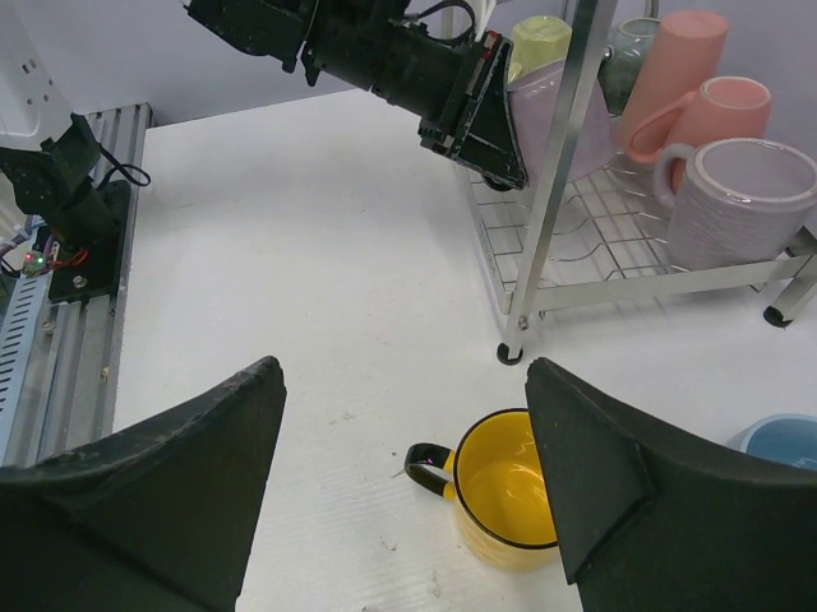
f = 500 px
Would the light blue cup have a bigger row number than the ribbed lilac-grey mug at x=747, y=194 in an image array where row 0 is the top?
yes
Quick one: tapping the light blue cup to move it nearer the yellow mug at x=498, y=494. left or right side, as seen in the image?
right
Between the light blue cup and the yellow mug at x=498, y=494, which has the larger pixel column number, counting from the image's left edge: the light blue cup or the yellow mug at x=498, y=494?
the light blue cup
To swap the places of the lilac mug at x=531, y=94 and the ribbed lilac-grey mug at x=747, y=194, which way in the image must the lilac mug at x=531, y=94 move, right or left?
right
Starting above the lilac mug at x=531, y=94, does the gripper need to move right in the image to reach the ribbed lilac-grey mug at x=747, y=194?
yes
